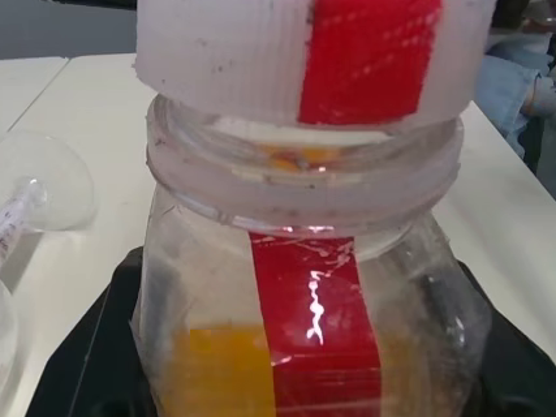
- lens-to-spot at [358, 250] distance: 6.3 centimeters
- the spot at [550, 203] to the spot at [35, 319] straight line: 31.8 centimeters
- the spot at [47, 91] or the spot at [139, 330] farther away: the spot at [47, 91]
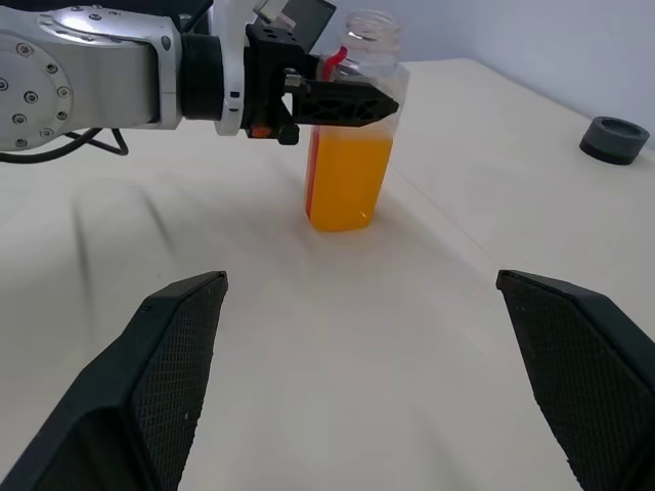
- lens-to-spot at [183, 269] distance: 29.8 centimeters
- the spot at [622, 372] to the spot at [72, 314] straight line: 28.8 centimeters
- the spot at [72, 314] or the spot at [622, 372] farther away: the spot at [72, 314]
